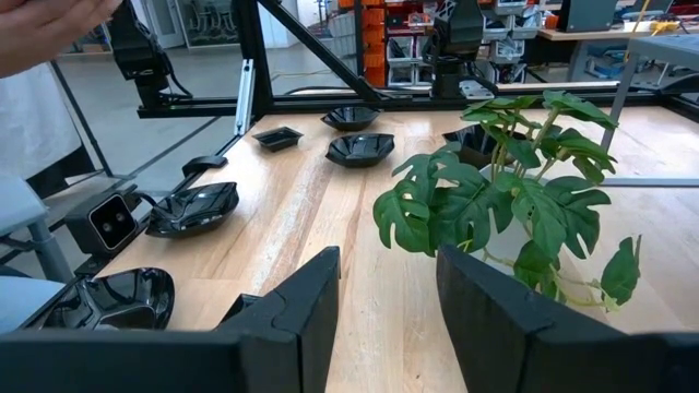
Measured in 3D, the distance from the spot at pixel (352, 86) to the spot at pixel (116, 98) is 435.9 centimeters.
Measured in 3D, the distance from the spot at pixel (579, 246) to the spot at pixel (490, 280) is 18.8 centimeters.
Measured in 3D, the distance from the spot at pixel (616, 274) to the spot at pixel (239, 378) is 22.0 centimeters.
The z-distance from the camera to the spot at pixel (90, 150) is 265.1 centimeters.
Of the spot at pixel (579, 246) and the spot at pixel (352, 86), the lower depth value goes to the spot at pixel (579, 246).
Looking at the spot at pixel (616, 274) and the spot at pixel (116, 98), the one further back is the spot at pixel (116, 98).
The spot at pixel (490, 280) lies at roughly 7.9 centimeters from the camera.
